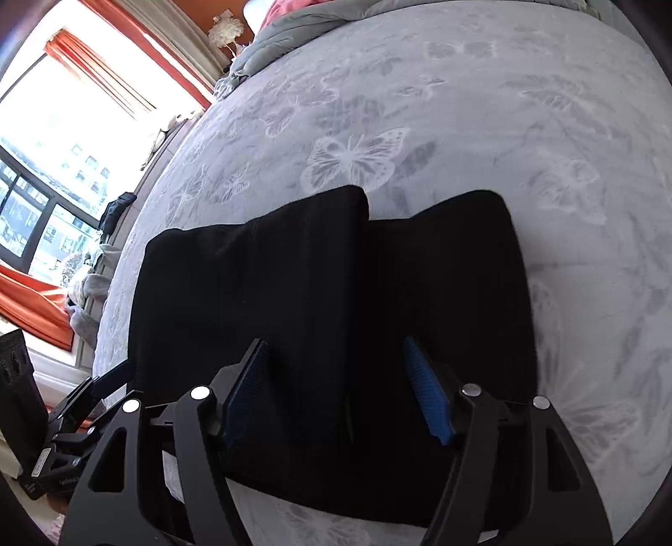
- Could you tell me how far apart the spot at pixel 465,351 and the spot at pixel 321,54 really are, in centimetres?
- The distance is about 70.5 centimetres.
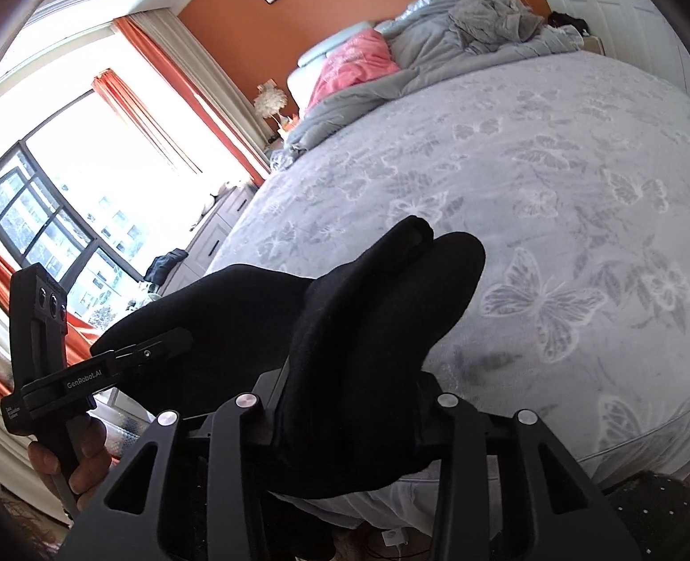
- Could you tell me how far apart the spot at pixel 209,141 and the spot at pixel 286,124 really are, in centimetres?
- The distance is about 62.6 centimetres.
